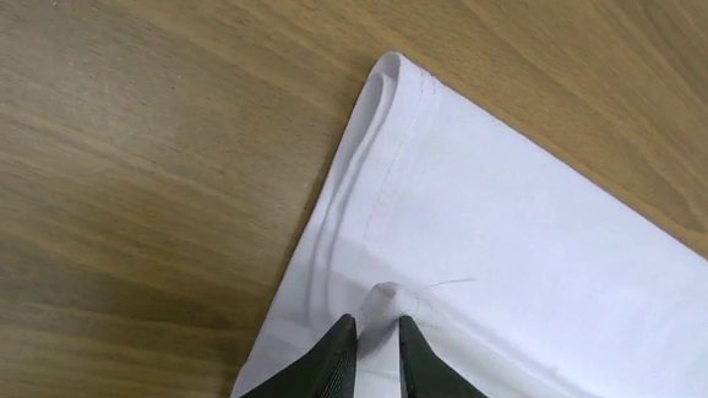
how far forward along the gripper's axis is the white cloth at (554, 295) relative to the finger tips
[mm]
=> Around 61 mm
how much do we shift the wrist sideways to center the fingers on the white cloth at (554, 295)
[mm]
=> Right 86 mm
